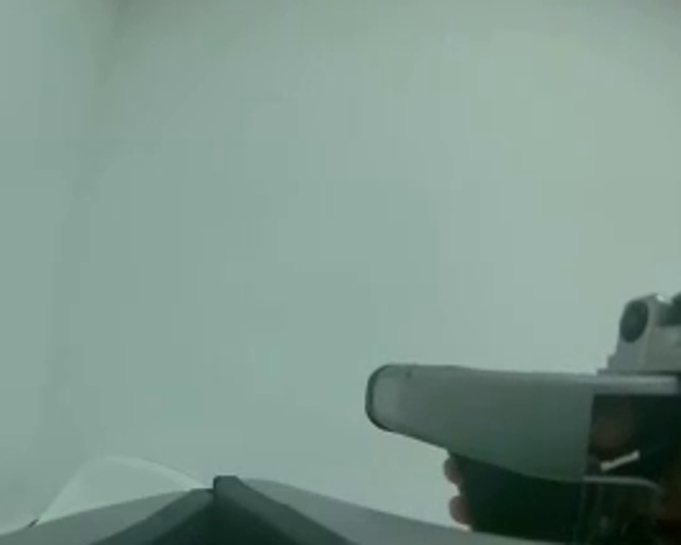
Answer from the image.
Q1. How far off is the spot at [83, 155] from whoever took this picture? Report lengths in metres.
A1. That's 1.030m.

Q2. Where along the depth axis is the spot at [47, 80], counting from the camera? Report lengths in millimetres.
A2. 810mm from the camera.

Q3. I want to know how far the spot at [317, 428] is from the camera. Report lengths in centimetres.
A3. About 96.7cm from the camera.

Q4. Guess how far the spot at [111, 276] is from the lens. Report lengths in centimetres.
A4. I'd estimate 100.6cm.

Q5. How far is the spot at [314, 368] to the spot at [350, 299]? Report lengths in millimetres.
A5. Approximately 198mm.

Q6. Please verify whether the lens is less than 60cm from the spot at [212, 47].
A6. no

